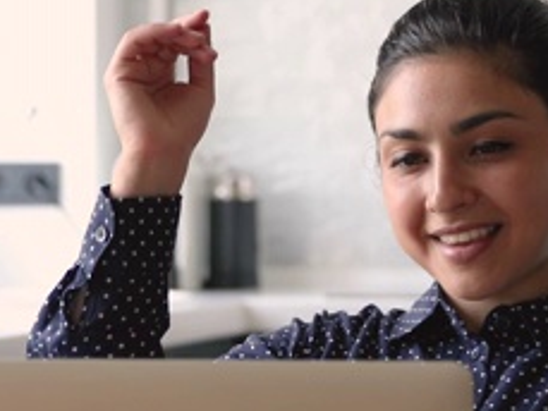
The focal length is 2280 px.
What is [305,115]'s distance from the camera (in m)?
4.56

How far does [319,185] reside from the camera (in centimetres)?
457

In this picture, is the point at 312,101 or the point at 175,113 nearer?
the point at 175,113

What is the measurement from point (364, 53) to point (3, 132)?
2.38ft

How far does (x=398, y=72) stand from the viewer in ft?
6.54

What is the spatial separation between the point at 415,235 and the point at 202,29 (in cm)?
28

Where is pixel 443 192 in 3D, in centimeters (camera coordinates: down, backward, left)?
(-1, -188, -14)

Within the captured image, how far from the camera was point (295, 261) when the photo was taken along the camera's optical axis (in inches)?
181

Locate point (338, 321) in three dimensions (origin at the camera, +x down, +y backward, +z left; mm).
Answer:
(106, -2079, -59)

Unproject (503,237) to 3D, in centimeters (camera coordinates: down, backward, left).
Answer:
(3, -191, -19)

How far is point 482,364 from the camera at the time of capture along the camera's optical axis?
1.94m

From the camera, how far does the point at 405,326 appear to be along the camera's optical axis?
6.53ft

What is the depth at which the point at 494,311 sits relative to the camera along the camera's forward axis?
195 centimetres

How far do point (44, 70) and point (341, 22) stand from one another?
0.59m

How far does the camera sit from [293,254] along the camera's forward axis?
181 inches

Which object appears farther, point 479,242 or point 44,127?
point 44,127

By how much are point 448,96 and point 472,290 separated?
0.17 meters

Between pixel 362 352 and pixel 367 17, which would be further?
pixel 367 17

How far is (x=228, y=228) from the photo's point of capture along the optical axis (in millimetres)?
4439

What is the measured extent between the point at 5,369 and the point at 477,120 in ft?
2.24

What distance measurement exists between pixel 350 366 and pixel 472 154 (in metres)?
0.65
